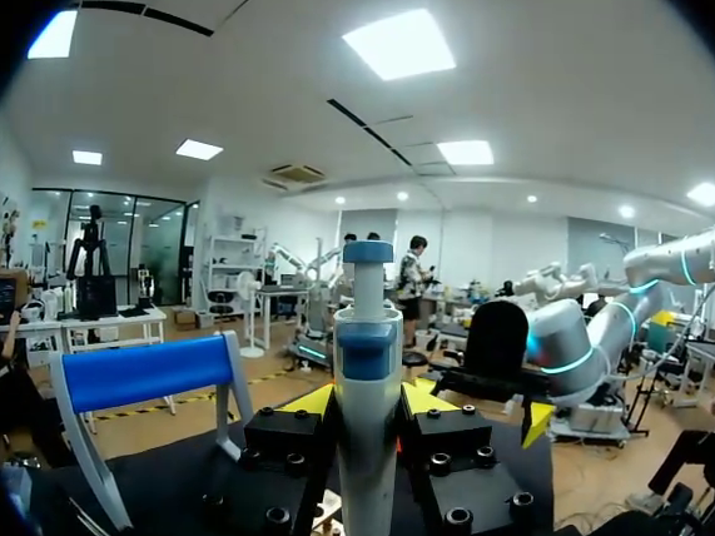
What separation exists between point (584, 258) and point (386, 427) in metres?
5.592

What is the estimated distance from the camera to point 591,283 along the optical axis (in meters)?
1.090

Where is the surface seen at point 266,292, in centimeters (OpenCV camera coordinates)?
(-109.6, 28.2, 304.9)

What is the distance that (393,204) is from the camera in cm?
549.8

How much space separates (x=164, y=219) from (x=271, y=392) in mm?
4748

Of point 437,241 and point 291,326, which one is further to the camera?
point 437,241

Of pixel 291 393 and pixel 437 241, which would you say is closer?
pixel 291 393

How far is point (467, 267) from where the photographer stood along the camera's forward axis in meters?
4.892

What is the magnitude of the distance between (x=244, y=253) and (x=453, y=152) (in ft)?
13.229

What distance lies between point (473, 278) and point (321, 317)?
126.59 inches

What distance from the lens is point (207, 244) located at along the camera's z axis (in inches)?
166.17

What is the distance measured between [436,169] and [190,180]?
176.27 inches

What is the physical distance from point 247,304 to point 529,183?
14.175 ft

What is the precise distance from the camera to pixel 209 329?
11.575 feet

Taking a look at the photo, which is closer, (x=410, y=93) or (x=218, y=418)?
(x=218, y=418)

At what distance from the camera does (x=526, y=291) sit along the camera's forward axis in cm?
146.0

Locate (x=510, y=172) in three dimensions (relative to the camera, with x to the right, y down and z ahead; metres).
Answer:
(2.085, -1.366, 3.070)

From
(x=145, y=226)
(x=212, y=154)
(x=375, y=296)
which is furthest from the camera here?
(x=145, y=226)

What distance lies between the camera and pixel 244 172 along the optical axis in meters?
4.083

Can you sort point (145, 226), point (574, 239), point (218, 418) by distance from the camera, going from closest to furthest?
point (218, 418)
point (574, 239)
point (145, 226)

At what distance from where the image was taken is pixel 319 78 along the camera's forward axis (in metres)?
1.739

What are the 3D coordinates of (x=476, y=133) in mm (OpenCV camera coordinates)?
(1231, -1446, 2346)

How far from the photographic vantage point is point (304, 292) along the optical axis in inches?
137.01
